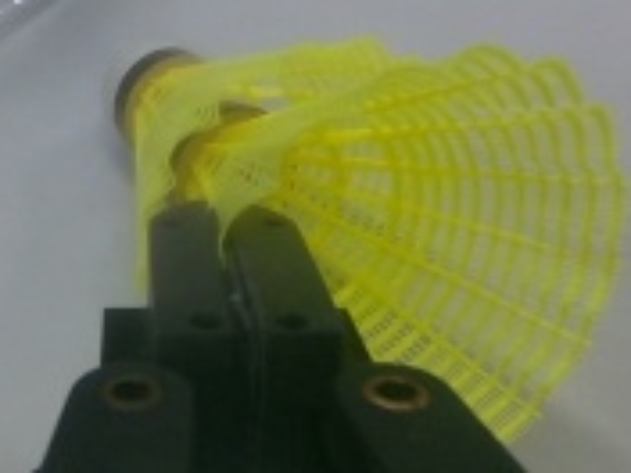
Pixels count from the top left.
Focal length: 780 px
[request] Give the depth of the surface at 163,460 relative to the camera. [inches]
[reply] approx. 2.5 inches
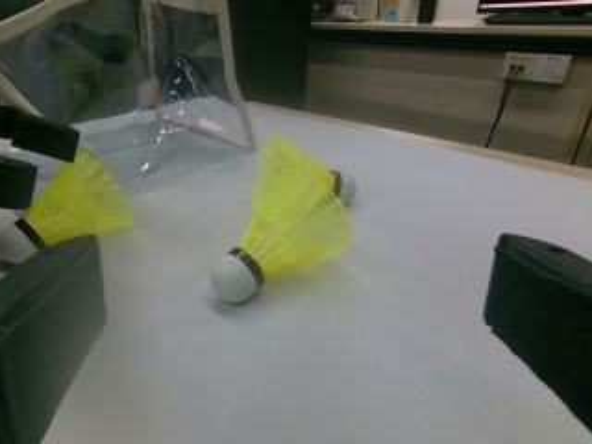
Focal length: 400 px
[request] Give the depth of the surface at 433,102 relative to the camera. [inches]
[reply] approx. 63.2 inches
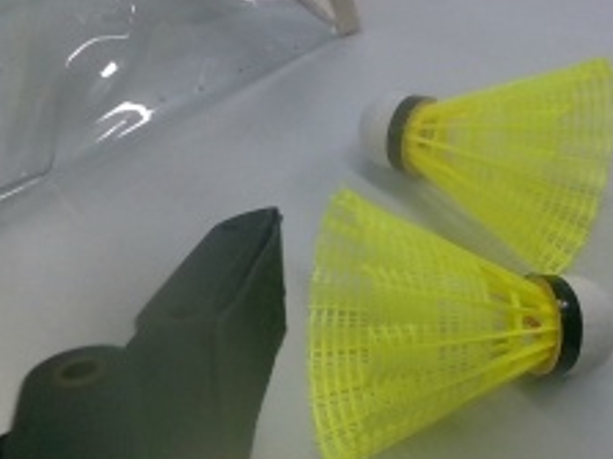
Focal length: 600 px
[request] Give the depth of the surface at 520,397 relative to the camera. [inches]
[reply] approx. 6.2 inches
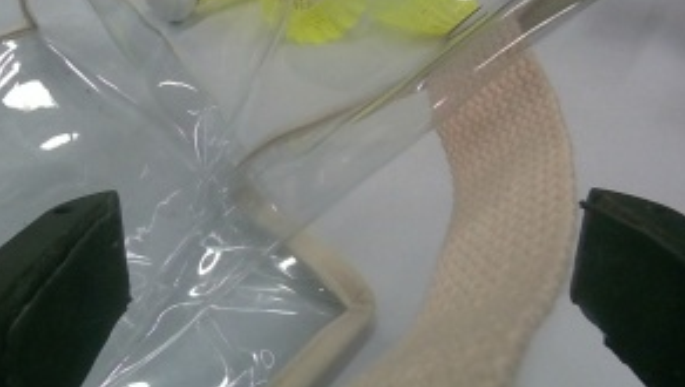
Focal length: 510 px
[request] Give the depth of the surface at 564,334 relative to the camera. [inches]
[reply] approx. 7.5 inches
